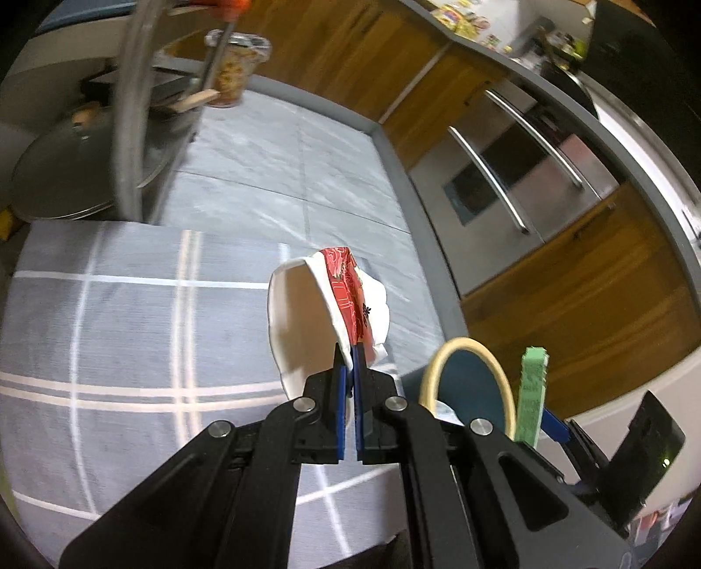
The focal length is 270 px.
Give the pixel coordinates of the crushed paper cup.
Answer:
[326, 315]

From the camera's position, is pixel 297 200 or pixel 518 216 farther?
pixel 297 200

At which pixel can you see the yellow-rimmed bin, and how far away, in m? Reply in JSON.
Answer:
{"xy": [464, 381], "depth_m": 0.477}

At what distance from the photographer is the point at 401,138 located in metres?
1.11

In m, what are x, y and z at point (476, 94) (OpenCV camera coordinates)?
(0.486, -0.727, 0.736)

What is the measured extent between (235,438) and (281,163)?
903 millimetres

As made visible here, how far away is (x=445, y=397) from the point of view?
516mm

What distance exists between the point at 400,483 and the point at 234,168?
83.2 centimetres

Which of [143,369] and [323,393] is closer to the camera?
[323,393]

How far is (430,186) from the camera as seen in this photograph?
3.074 ft

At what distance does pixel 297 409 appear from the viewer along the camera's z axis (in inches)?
2.97

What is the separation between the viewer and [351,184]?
97.1cm

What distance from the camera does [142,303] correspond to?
215 mm

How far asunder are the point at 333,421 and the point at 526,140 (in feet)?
2.90

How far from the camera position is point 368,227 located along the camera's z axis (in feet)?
2.92

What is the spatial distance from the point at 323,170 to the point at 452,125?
0.53 m

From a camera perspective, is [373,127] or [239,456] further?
[373,127]

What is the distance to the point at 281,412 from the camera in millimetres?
74

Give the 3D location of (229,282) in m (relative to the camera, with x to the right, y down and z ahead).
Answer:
(-0.133, -0.006, 0.285)
